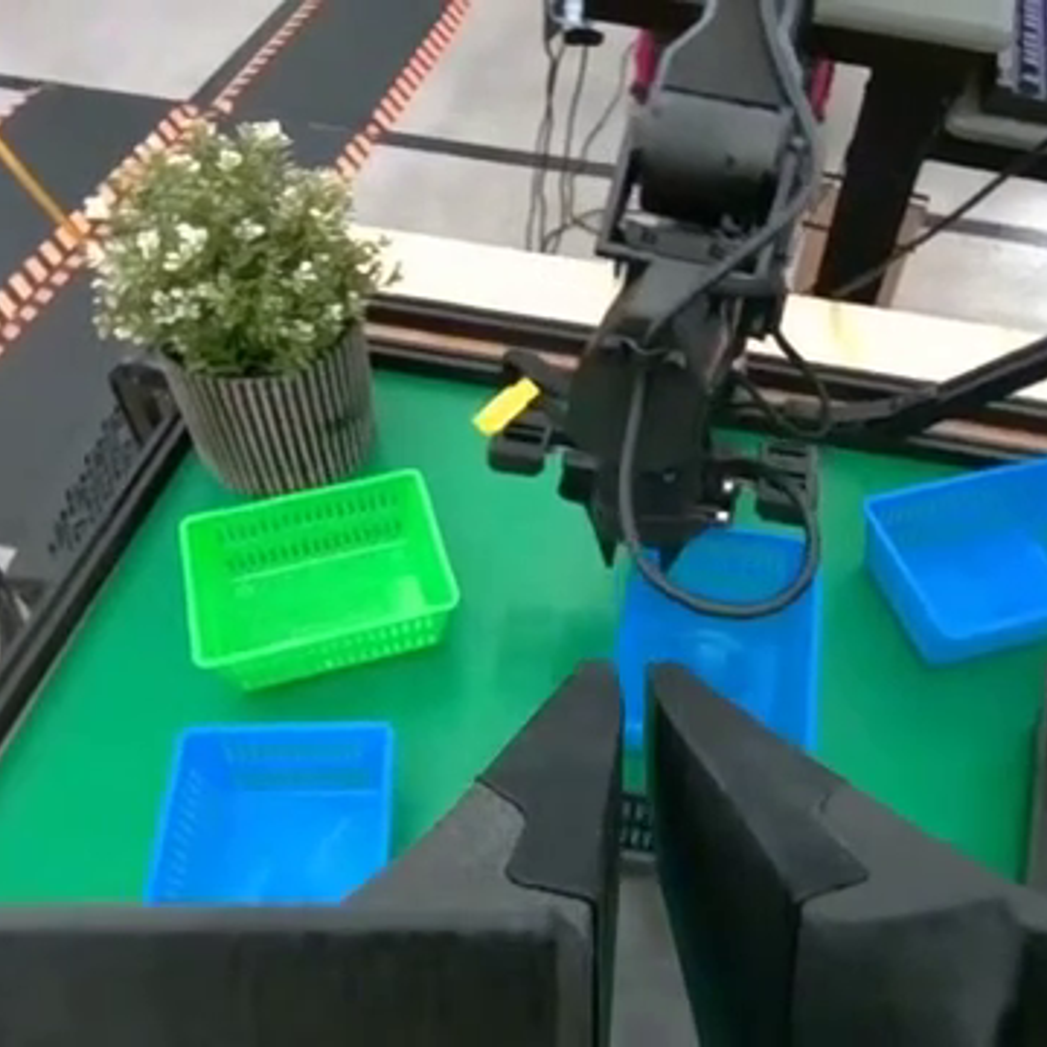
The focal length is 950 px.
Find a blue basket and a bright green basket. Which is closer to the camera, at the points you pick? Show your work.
Blue basket: at (280, 789), depth ≈ 52.1 cm
Bright green basket: at (312, 565), depth ≈ 62.2 cm
Compare the depths: 52.1 < 62.2
Answer: blue basket
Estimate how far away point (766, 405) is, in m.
0.703
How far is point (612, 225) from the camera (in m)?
0.407
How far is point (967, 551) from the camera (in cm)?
64.0
